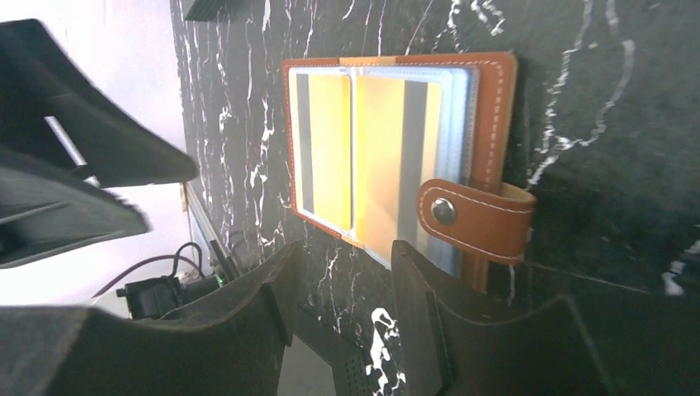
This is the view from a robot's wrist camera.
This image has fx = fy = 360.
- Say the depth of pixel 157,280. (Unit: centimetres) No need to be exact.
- About 52 centimeters from the camera.
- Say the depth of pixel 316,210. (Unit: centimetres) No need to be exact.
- About 22 centimeters from the camera.
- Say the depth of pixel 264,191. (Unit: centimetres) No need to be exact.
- About 35 centimeters from the camera.
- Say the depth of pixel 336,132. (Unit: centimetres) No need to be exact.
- About 19 centimeters from the camera.
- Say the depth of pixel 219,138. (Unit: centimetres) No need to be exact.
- About 45 centimeters from the camera.
